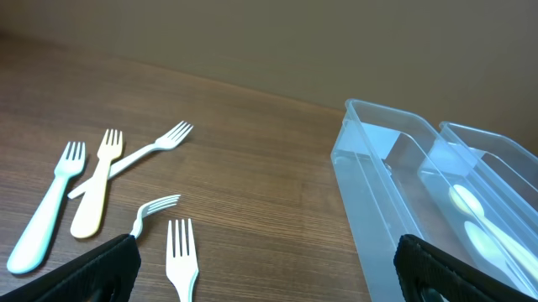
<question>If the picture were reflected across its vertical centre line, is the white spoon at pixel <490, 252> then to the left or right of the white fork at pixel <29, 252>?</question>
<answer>left</answer>
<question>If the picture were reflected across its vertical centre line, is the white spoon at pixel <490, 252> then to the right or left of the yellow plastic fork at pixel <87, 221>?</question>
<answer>left</answer>
